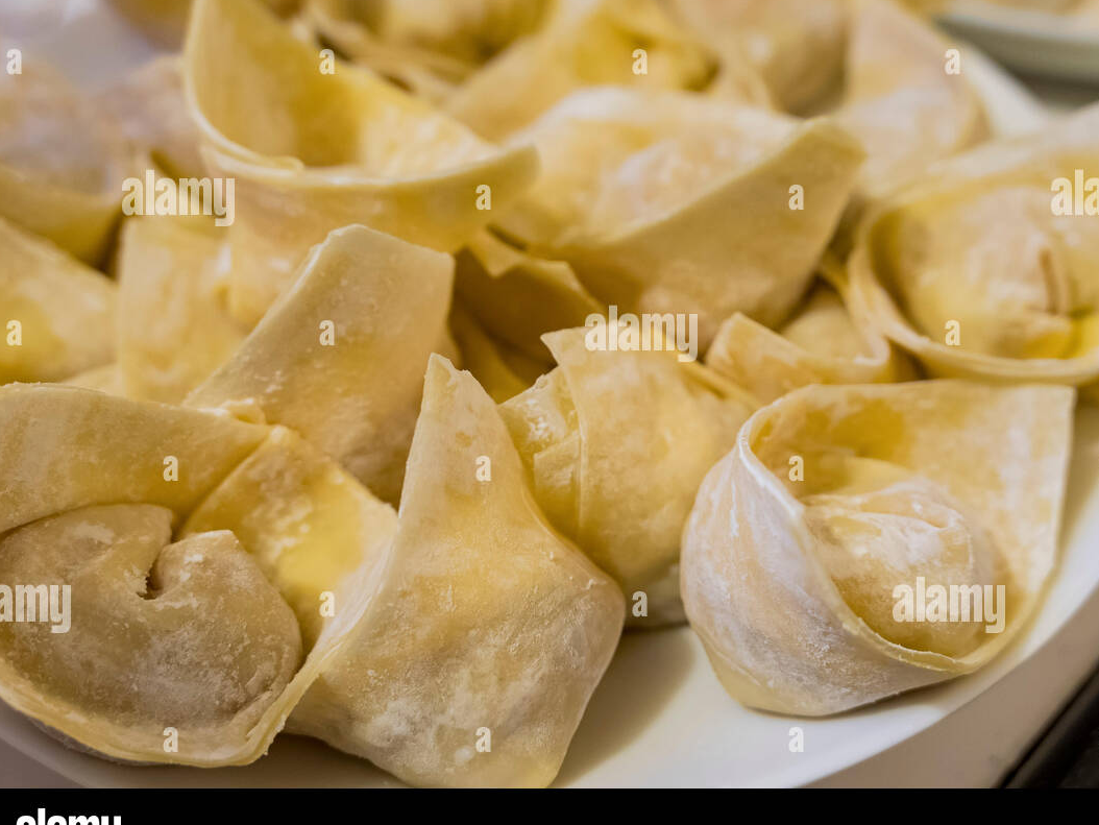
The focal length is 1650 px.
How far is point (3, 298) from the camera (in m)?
0.258
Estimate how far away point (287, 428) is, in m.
0.243
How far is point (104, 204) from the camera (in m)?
0.280
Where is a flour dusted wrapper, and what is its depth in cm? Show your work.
Position in the image: (470, 617)
Opposite edges: (455, 784), (474, 381)
Apparent size = √((474 − 455)² + (784 − 381)²) = 403 px
True size ≈ 5.5 cm
Depth = focal length × true size / apparent size = 1650 × 5.5 / 403 = 22.5 cm
